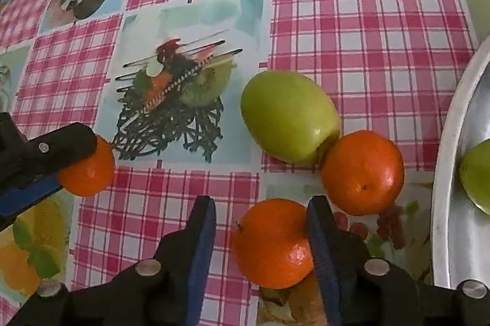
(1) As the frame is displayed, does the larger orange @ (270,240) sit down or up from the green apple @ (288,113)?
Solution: Down.
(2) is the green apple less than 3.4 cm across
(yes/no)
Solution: No.
